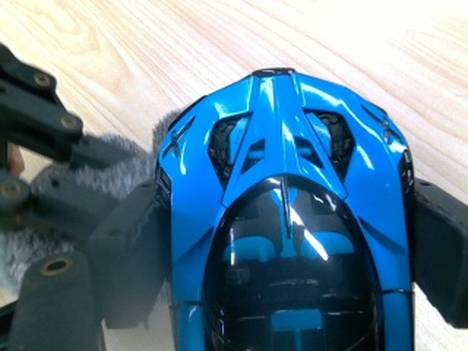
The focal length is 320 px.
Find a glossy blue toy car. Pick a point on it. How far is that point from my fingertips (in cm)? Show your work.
Where the fingertips would meet: pixel (277, 193), depth ≈ 11.2 cm
Glossy blue toy car: pixel (284, 173), depth ≈ 6.9 cm
Forward = object depth − fingertip depth = 6.9 − 11.2 = -4.3 cm
Right of the fingertips ≈ -0.2 cm
Down from the fingertips ≈ -0.7 cm
Straight-line distance = √(forward² + right² + down²) = √((-4.3)² + (-0.2)² + (-0.7)²) = 4.4 cm
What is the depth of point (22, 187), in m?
0.095
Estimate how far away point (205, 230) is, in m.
0.068
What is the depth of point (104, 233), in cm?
6.1
